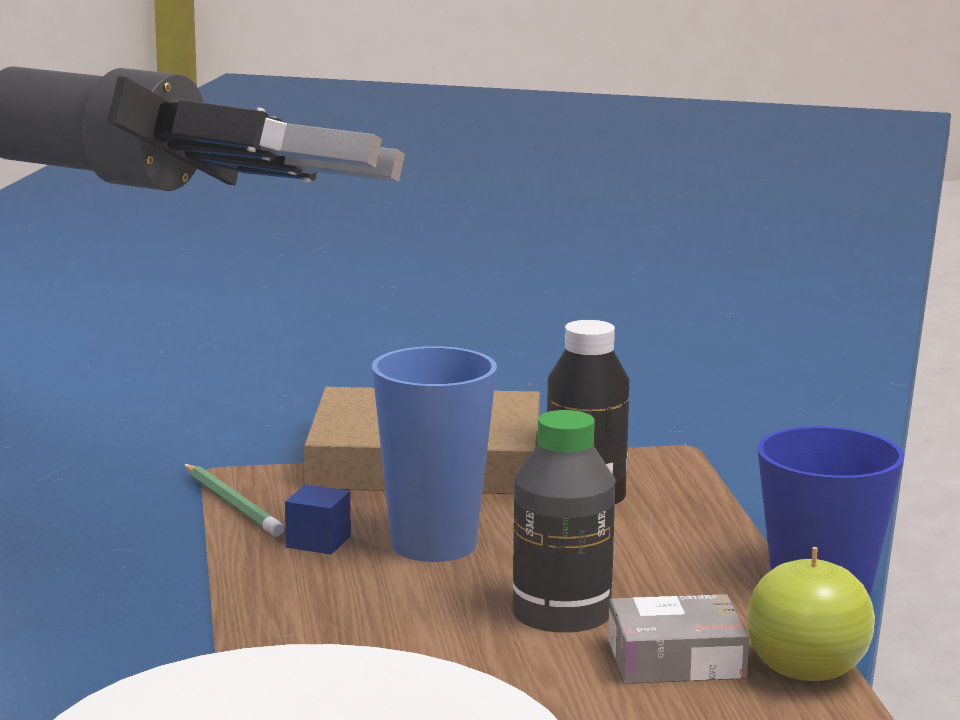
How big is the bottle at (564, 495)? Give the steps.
Physical size ≈ 11.9 cm
Opposite edges: (562, 632), (566, 410)
Apparent size = sqrt((566 - 562)^2 + (632 - 410)^2) = 222 px
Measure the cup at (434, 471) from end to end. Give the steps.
Physical size ≈ 12.6 cm
Opposite edges: (434, 346), (434, 561)
Apparent size = 561 - 346 = 215 px
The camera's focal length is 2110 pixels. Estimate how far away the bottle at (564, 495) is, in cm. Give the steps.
Distance from the camera = focal length * physical size / apparent size = 2110 * 11.9 / 222 = 113.1 cm
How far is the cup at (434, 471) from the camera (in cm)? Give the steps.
Distance from the camera = focal length * physical size / apparent size = 2110 * 12.6 / 215 = 123.7 cm
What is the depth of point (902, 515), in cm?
313.9
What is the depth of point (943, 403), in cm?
361.8
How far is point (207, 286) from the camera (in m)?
1.76
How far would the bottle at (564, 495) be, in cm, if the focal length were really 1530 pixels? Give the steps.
Distance from the camera = focal length * physical size / apparent size = 1530 * 11.9 / 222 = 82.0 cm
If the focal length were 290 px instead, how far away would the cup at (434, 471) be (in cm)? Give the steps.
Distance from the camera = focal length * physical size / apparent size = 290 * 12.6 / 215 = 17.0 cm
